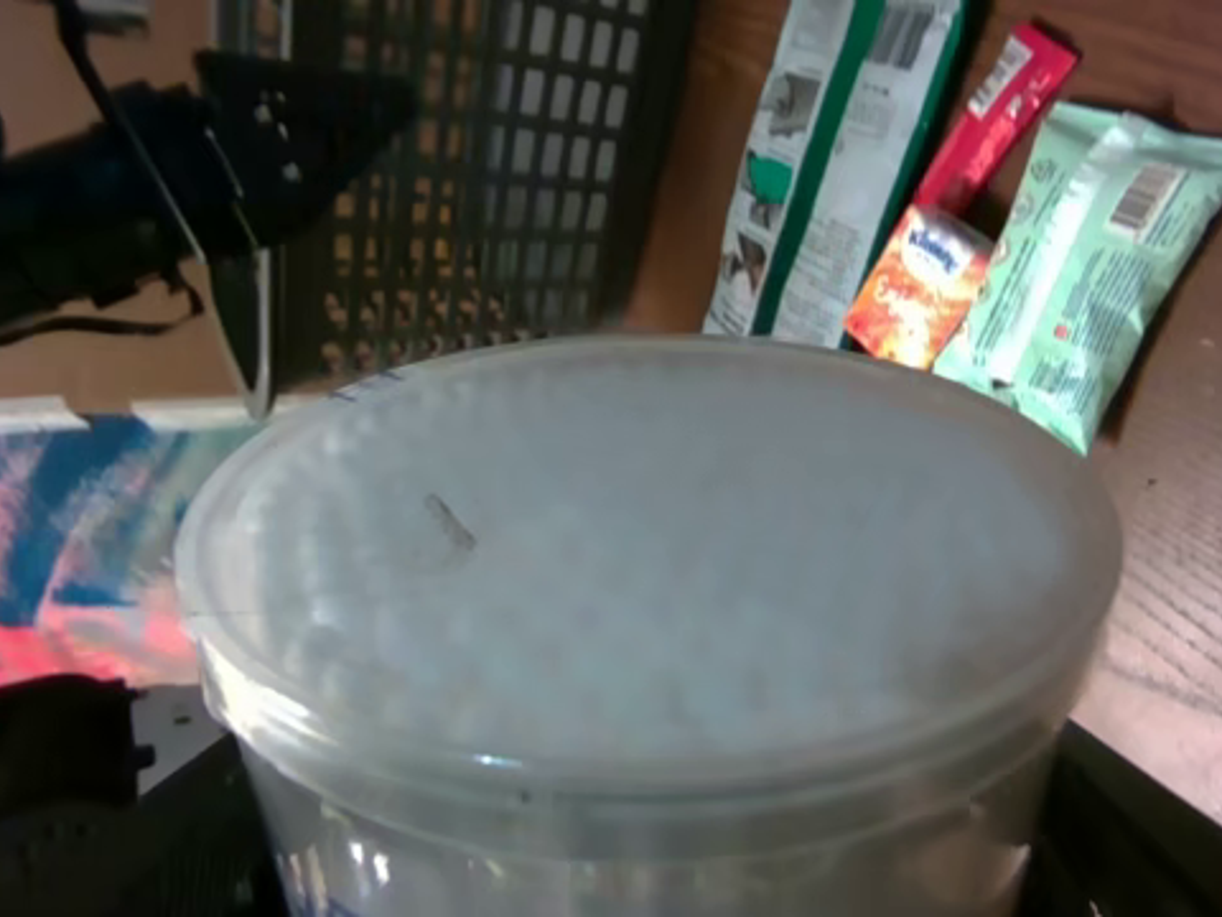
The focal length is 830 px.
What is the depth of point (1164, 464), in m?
0.34
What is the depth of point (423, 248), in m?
0.53
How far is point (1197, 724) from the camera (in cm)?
33.2
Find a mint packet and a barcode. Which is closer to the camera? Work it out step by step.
Mint packet: at (1129, 187), depth ~ 31.9 cm
Barcode: at (1014, 54), depth ~ 36.9 cm
Comparison: 31.9 < 36.9
Closer: mint packet
